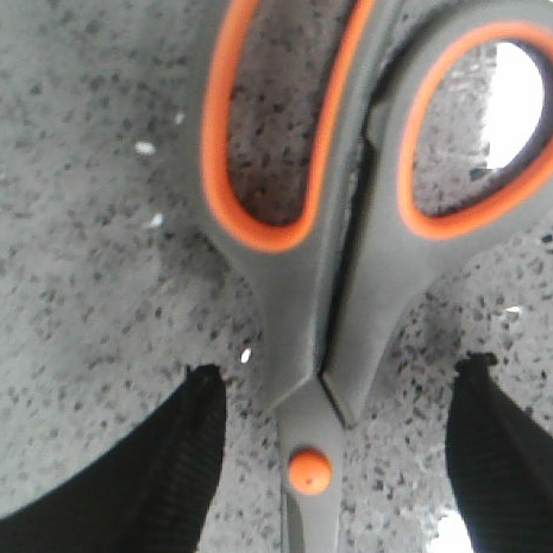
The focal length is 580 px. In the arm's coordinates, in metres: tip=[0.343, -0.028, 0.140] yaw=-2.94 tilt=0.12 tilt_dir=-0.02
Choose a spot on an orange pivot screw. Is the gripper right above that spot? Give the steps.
Orange pivot screw: pixel (308, 471)
Where the gripper would land: (345, 366)
Gap right in the picture ≈ -0.007 m
Gap up in the picture ≈ -0.027 m
Picture right, in the arm's axes = (cos(yaw), sin(yaw)) = (cos(-2.94), sin(-2.94)) = (-0.980, -0.200)
Picture up, in the arm's axes = (-sin(yaw), cos(yaw)) = (0.200, -0.980)
Move = gap right × picture right + gap up × picture up = -0.007 × (-0.980, -0.200) + (-0.027) × (0.200, -0.980) = (0.001, 0.028) m
Target = tip + move = (0.343, -0.028) + (0.001, 0.028) = (0.344, 0.000) m
Length of the move = √(0.001² + 0.028²) = 0.028 m
Lined up (within 0.02 m)? 0.028 ≥ 0.02, so no
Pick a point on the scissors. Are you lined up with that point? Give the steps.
Scissors: pixel (350, 281)
Where the gripper would land: (345, 366)
Gap right in the picture ≈ 0.000 m
Gap up in the picture ≈ 0.020 m
Picture right, in the arm's axes = (cos(yaw), sin(yaw)) = (cos(-2.94), sin(-2.94)) = (-0.980, -0.200)
Picture up, in the arm's axes = (-sin(yaw), cos(yaw)) = (0.200, -0.980)
Move = gap right × picture right + gap up × picture up = 0.000 × (-0.980, -0.200) + 0.020 × (0.200, -0.980) = (0.004, -0.020) m
Target = tip + move = (0.343, -0.028) + (0.004, -0.020) = (0.347, -0.048) m
Length of the move = √(0.004² + (-0.020)²) = 0.02040 m
Lined up (within 0.02 m)? 0.02040 ≥ 0.02, so no
